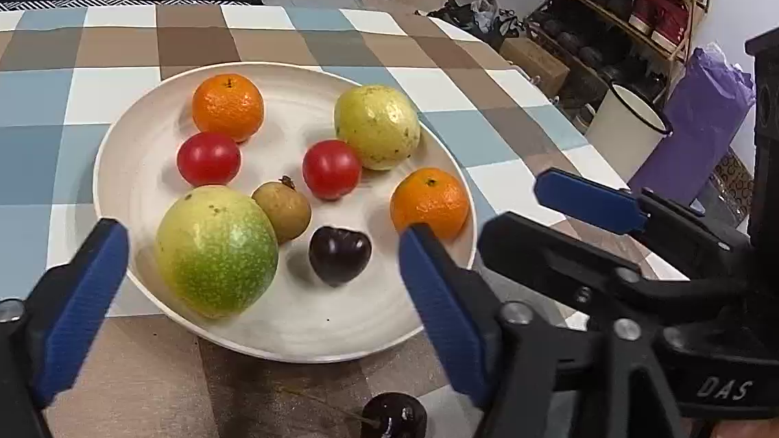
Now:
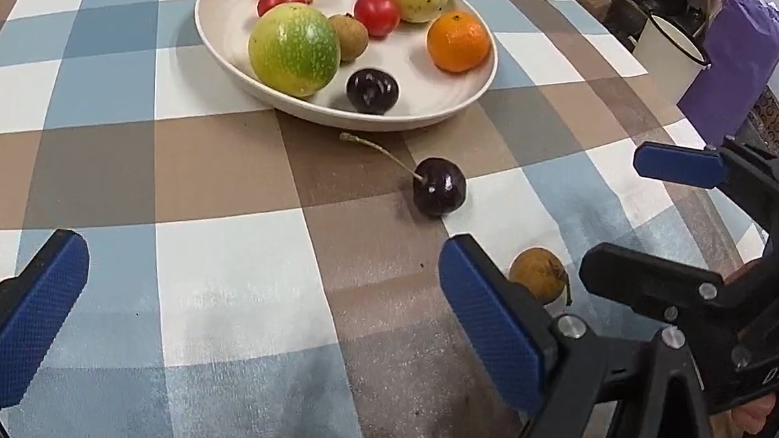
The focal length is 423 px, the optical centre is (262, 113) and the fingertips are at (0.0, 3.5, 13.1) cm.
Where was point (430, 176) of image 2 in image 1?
[382, 419]
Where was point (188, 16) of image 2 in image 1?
[93, 159]
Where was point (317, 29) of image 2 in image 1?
[246, 231]
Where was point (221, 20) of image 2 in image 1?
[129, 173]
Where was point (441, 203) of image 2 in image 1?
out of view
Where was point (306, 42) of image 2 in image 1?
[231, 254]
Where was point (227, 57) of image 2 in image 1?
[134, 230]
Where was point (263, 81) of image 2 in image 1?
[175, 296]
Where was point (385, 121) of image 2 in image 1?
[332, 359]
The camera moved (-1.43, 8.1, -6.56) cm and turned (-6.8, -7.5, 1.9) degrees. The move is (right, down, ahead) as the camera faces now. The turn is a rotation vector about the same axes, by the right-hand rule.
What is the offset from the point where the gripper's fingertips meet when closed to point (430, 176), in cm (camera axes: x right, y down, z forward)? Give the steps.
Match in image 1: (382, 419)
Lens distortion: too large to triangulate
Depth ≈ 21.2 cm
Right of the camera ≈ 9.0 cm
Down from the camera ≈ 3.4 cm
Offset = (right, down, depth) − fingertips = (9.0, 3.4, 21.2) − (0.0, 3.5, 13.1) = (9.0, -0.1, 8.1) cm
Is that point where the fingertips would close? no
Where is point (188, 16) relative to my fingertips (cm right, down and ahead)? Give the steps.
Match in image 1: (93, 159)
Lens distortion: small
With the camera's turn undone = (93, 159) rotated by (6.8, 7.5, -1.9) degrees = (156, 112)
Parallax in y = 112 − 16 = 96 px
Pixels from centre = 112 − 113 = -1 px
Depth = (focal length × move down − pixels from centre × move ahead) / parallax = (423 × 8.1 − (-1) × (-6.56)) / 96 = (3426.3 − 6.56) / 96 = 3419.74 / 96 = 35.6 cm
Right of the camera ≈ -6.4 cm
Down from the camera ≈ -8.4 cm
Offset = (right, down, depth) − fingertips = (-6.4, -8.4, 35.6) − (0.0, 3.5, 13.1) = (-6.4, -11.9, 22.5) cm
Is that point where the fingertips would close? no
